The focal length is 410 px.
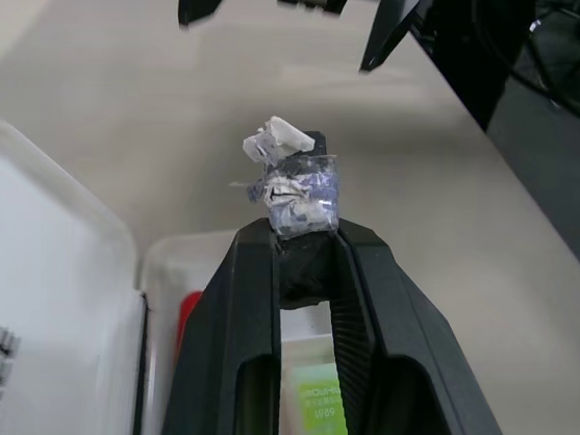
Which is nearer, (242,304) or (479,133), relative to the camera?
(242,304)

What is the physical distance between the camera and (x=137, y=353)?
0.177m

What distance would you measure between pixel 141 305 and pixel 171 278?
0.019 m

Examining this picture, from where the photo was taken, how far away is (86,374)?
0.525 feet

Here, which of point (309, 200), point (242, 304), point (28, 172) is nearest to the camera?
point (242, 304)

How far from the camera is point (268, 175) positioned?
3.73 inches

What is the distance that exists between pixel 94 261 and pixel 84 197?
35 millimetres

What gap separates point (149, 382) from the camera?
16.9 centimetres

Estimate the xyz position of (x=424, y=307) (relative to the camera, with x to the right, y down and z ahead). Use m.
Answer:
(0.022, 0.015, 0.068)

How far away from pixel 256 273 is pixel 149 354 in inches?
5.17

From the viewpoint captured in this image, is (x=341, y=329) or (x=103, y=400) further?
(x=103, y=400)

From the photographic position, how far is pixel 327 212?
0.089m

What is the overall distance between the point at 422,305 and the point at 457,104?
1.030ft

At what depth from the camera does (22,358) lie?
0.422ft

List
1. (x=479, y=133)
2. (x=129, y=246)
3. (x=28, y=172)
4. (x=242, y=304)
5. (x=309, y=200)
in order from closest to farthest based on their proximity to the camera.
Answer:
(x=242, y=304) < (x=309, y=200) < (x=28, y=172) < (x=129, y=246) < (x=479, y=133)

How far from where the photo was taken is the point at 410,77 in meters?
0.363

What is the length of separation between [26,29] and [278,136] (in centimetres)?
42.2

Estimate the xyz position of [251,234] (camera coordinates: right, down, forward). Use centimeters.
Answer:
(-0.8, 0.3, 8.3)

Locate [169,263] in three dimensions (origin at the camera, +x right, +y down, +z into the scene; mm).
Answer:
(-61, 24, 207)

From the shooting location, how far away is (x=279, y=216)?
0.288 ft

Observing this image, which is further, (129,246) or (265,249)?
(129,246)

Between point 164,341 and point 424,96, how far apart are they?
28.1cm

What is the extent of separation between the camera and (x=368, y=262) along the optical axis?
0.075m
